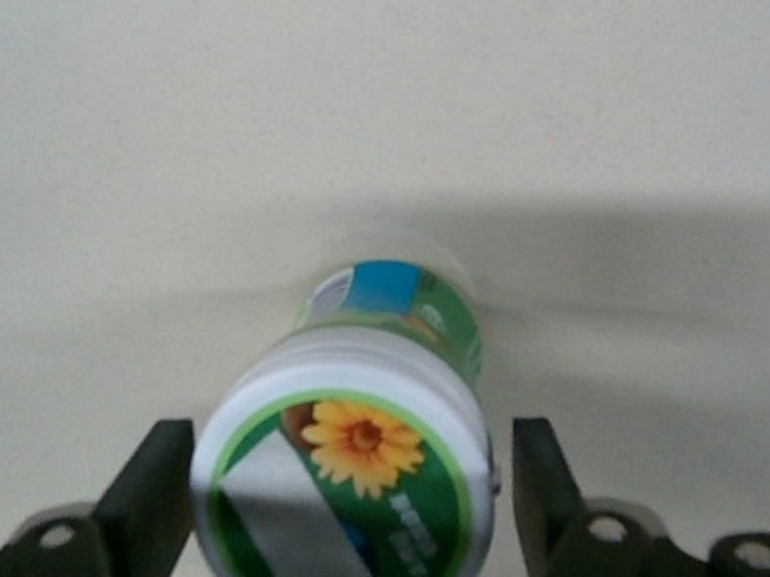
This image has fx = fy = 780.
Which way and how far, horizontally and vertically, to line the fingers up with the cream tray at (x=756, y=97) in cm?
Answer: Right: 10.1 centimetres, then up: 6.8 centimetres.
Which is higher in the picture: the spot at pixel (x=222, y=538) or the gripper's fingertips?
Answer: The gripper's fingertips.
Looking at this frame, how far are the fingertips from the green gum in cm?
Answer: 2.5 centimetres.
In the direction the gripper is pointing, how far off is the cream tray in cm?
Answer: 5.5 centimetres.
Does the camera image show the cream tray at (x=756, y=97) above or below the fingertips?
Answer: Above.
